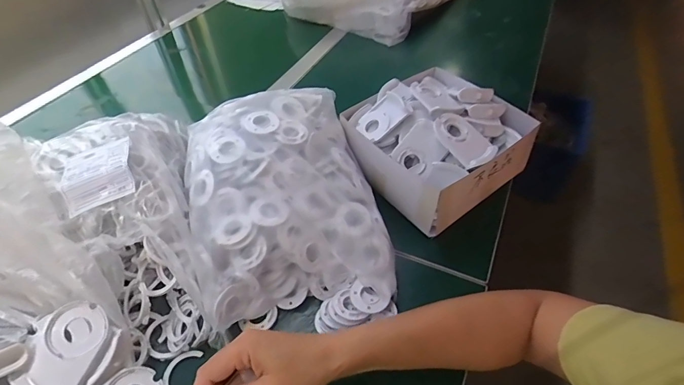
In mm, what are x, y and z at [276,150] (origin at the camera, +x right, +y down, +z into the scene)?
(-80, -51, 467)

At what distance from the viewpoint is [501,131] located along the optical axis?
50.6 centimetres

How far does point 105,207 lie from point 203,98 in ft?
7.78

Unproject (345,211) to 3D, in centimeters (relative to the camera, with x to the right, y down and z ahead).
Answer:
(0.4, 2.2, 44.9)

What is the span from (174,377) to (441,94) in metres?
0.49

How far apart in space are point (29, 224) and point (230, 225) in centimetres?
19.9

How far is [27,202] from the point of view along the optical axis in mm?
398

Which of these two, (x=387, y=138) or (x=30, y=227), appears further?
(x=387, y=138)

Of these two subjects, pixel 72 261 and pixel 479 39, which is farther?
pixel 479 39

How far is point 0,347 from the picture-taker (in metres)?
0.34

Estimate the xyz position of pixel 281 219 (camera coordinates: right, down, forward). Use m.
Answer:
(-0.070, 0.031, 0.439)

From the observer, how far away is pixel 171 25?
1057 mm

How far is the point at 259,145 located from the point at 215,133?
0.06 m

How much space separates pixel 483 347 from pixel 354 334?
0.12 m

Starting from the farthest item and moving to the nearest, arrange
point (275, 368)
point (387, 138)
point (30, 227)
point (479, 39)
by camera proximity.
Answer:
point (479, 39) > point (387, 138) > point (30, 227) > point (275, 368)

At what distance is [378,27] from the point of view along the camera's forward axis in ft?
3.02

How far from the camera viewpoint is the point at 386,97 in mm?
545

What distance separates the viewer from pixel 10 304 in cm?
37.1

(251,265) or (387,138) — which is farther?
(387,138)

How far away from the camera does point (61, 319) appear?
369 mm

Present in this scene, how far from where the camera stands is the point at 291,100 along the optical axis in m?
0.54

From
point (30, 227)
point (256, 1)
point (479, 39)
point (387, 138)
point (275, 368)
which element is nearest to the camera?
point (275, 368)

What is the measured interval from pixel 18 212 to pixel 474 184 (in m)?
0.51
